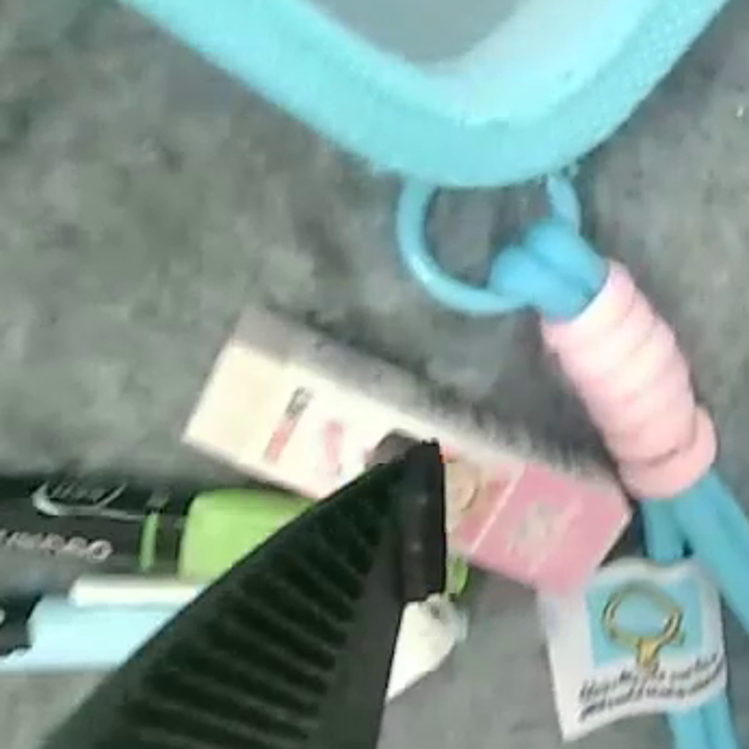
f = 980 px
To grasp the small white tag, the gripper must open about 1.2 inches.
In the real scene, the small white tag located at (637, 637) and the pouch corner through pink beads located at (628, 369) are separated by 2.1 inches, point to point.
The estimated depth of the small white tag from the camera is 6.6 inches.
